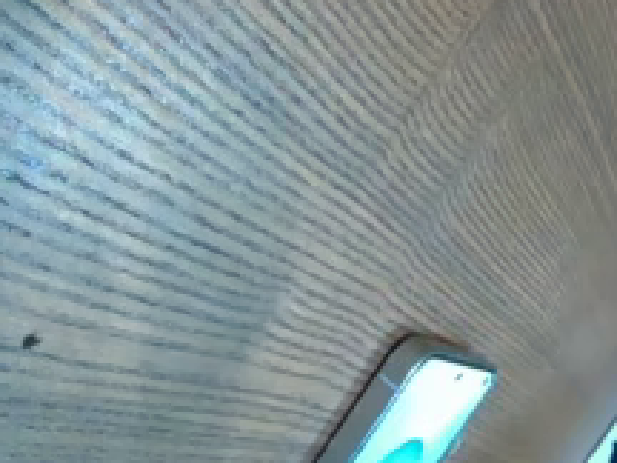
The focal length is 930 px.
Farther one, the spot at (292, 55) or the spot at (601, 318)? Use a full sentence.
Ranking the spot at (292, 55) and the spot at (601, 318) by depth, the farther comes out as the spot at (601, 318).
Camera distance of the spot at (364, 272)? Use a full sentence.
The distance between the lens and the spot at (364, 272) is 7.7 in.
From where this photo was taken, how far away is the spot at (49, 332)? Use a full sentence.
The spot at (49, 332) appears at a camera distance of 5.0 in.
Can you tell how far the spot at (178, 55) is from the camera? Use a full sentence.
The estimated depth of the spot at (178, 55) from the camera is 4.5 in.
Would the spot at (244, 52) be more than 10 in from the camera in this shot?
no
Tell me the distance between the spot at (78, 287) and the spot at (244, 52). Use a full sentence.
The distance of the spot at (78, 287) from the spot at (244, 52) is about 1.5 in.
